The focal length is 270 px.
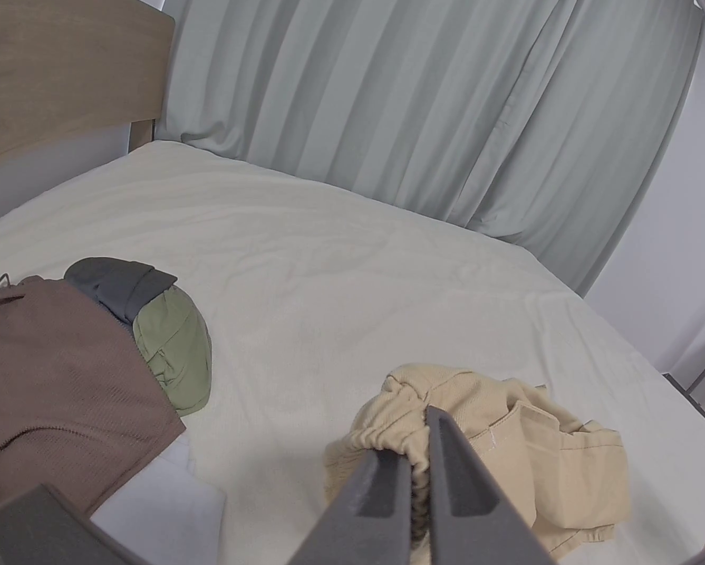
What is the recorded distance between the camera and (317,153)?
109.5 cm

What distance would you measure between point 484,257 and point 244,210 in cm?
84.8

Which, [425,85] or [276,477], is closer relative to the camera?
[276,477]

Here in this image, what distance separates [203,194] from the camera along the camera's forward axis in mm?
662

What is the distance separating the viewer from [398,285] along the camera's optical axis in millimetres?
588

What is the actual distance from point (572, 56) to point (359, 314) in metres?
1.572

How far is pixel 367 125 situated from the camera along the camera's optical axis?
1038mm

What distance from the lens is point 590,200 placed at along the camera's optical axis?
123.1cm

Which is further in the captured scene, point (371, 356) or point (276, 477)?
point (371, 356)

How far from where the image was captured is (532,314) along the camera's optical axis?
0.674 metres

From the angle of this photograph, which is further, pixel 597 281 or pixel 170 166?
pixel 597 281

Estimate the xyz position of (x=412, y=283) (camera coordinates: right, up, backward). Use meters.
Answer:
(0.137, -0.002, -0.622)

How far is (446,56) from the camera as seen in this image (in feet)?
2.831

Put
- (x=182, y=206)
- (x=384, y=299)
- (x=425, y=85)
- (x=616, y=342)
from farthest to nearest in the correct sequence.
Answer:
(x=425, y=85) → (x=616, y=342) → (x=182, y=206) → (x=384, y=299)

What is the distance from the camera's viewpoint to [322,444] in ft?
0.885

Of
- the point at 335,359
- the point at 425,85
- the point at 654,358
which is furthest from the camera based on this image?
the point at 654,358

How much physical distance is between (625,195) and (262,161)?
2171 mm

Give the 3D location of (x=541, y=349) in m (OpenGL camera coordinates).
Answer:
(0.422, -0.161, -0.519)

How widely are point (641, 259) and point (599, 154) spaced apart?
0.837m

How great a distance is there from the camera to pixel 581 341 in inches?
24.12

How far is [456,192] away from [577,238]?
3.184 ft

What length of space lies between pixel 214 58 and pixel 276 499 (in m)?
1.244

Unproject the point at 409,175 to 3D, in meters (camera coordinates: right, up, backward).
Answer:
(0.249, 0.491, -1.174)
